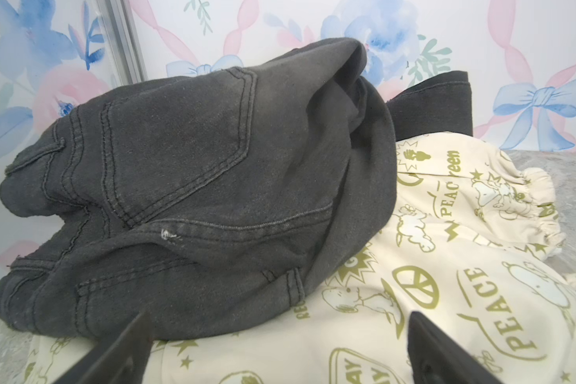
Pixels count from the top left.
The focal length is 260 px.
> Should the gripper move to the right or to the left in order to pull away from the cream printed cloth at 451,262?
left
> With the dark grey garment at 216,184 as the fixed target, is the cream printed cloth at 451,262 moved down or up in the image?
up
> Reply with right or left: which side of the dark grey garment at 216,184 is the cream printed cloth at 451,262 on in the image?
right
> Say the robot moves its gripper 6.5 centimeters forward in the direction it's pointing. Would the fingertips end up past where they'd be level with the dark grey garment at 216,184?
no
